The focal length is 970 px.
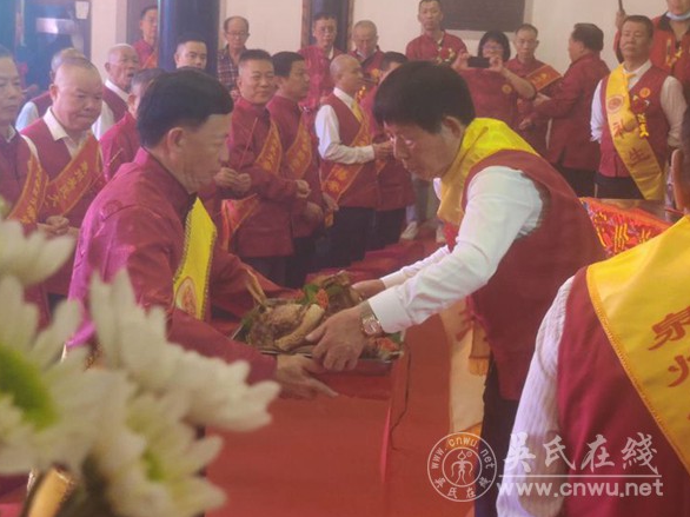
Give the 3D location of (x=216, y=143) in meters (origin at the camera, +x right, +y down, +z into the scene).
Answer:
(-0.23, -0.21, 1.74)

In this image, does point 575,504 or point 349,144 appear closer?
point 575,504

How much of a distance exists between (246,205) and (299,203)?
337 millimetres

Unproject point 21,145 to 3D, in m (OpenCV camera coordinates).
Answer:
(-0.96, -0.34, 2.88)

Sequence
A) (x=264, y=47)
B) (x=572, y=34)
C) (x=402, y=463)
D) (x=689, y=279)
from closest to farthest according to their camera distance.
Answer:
(x=689, y=279)
(x=402, y=463)
(x=572, y=34)
(x=264, y=47)

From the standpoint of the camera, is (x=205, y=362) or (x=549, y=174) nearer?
(x=205, y=362)

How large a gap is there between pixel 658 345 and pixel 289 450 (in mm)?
1418

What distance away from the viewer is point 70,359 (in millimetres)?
437

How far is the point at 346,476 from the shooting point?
7.72 feet

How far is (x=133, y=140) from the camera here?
3.31 metres

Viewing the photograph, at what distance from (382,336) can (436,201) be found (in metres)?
6.05

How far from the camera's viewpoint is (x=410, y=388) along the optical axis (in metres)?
2.66

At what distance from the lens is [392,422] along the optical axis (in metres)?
2.24

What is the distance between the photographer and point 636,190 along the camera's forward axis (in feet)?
17.1

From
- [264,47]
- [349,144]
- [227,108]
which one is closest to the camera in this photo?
[227,108]

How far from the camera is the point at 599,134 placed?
212 inches

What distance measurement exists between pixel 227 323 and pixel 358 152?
332 centimetres

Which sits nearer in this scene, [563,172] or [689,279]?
[689,279]

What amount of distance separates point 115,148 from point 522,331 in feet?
6.18

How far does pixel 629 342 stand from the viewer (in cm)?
98

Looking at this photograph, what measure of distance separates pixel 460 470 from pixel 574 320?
1147 millimetres

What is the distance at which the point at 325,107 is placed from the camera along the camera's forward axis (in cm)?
534

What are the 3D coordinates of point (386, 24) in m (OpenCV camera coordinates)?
(0.35, -1.97, 8.16)
